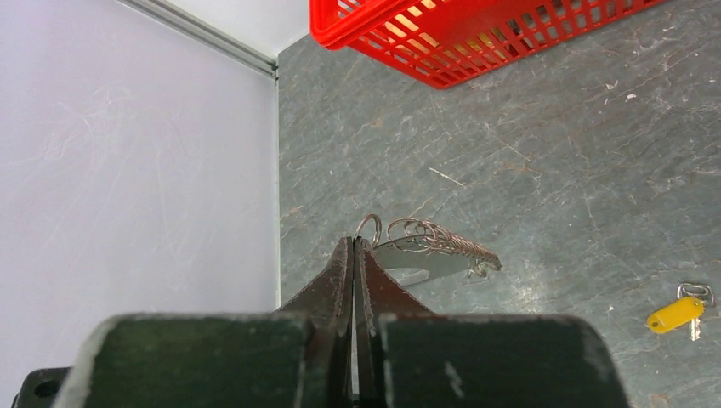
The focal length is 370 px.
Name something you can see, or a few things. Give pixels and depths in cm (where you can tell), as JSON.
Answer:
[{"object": "yellow key", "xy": [675, 315], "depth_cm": 34.7}, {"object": "red plastic basket", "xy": [475, 38], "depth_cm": 41.7}, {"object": "keyring", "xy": [429, 234]}]

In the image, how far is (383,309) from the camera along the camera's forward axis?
8.0 cm

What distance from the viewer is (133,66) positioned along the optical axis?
643 mm

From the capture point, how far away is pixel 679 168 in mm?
369

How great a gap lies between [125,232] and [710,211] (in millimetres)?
754

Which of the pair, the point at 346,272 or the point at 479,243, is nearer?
the point at 346,272

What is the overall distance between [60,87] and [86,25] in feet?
0.41

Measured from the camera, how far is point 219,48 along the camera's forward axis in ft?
2.58

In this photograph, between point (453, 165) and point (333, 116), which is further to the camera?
point (333, 116)

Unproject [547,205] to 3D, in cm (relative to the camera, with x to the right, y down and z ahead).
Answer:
(22.8, 0.1, 44.2)

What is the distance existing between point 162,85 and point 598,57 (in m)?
0.70

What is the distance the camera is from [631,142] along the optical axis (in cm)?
39.7

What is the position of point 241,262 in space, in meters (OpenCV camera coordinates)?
(-0.238, 0.116, 0.737)

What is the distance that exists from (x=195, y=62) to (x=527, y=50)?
0.62 metres

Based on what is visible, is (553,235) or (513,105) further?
(513,105)

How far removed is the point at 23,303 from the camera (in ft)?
1.57

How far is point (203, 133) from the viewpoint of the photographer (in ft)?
2.38

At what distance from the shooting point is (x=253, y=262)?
760mm
